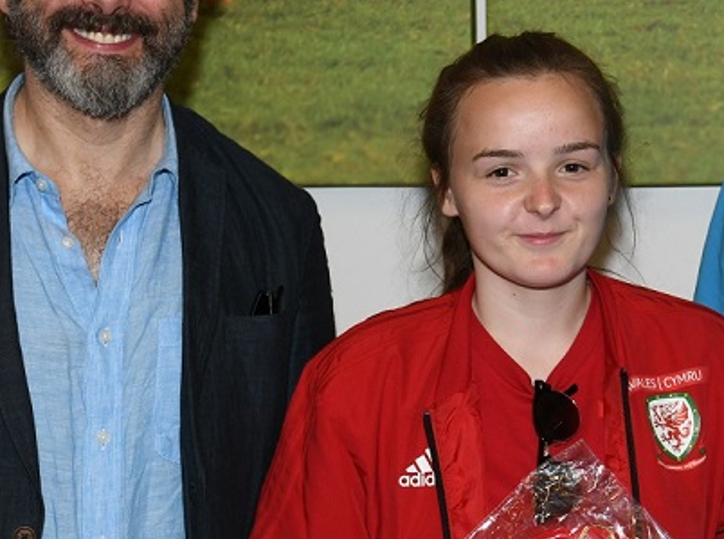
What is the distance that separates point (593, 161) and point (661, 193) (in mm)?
1014

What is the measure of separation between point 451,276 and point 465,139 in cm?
31

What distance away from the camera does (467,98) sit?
2109mm

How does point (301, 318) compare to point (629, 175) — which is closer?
point (301, 318)

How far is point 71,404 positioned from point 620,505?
30.2 inches

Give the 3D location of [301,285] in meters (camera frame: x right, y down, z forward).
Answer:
(-0.09, 0.03, 2.41)

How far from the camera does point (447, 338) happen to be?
2.10 m

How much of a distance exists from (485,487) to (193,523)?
444 millimetres

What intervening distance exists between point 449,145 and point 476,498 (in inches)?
19.5

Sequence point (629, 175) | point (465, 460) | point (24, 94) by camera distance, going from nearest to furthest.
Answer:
point (465, 460), point (24, 94), point (629, 175)

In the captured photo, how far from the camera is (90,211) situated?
7.43 feet

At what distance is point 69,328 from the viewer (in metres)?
2.20

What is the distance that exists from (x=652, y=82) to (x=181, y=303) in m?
1.16

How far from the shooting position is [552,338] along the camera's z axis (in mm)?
2123

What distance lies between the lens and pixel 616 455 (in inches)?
79.1

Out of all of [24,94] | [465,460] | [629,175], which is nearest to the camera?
[465,460]

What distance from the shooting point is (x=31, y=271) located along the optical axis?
221cm

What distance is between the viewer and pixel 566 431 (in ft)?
6.48

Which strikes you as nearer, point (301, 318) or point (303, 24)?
point (301, 318)

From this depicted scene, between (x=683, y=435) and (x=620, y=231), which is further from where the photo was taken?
(x=620, y=231)

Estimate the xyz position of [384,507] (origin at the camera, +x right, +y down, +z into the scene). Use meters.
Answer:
(0.03, 0.31, 2.03)

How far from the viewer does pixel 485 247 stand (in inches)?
81.2

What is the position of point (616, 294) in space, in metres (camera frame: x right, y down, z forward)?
(0.36, 0.03, 2.17)
